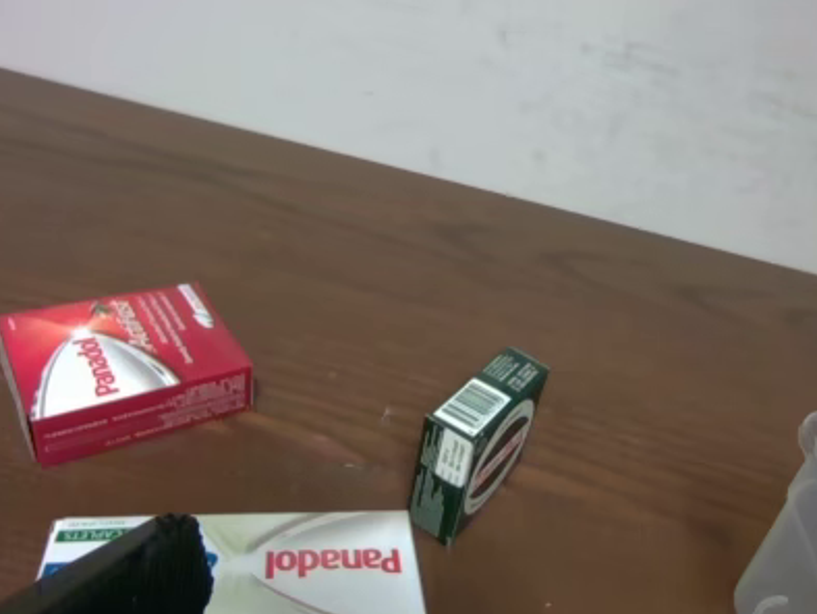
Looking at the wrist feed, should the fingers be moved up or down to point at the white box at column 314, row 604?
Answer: Down.
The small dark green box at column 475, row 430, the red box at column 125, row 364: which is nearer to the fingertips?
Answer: The small dark green box.
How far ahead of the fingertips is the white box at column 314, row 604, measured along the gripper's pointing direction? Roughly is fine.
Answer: 0.09 metres.
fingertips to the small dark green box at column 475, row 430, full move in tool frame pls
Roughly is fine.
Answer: Left 0.01 metres / down 0.08 metres / forward 0.14 metres.
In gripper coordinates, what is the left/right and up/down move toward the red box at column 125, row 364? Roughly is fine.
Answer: Left 0.17 metres / down 0.08 metres.
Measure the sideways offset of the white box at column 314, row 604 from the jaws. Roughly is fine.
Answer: Left 0.07 metres.
